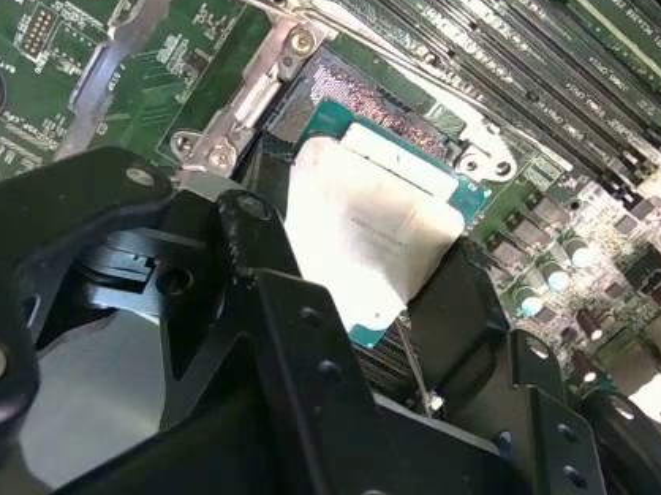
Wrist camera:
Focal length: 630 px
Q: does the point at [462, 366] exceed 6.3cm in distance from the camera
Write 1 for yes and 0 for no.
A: 1
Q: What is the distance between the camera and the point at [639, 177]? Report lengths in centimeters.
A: It's roughly 21.0cm from the lens.
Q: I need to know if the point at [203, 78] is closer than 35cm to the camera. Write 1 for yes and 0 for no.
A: 1
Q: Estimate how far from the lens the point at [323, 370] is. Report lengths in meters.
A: Maybe 0.083m.
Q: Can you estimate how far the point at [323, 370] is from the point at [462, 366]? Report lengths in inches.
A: Approximately 2.3in.
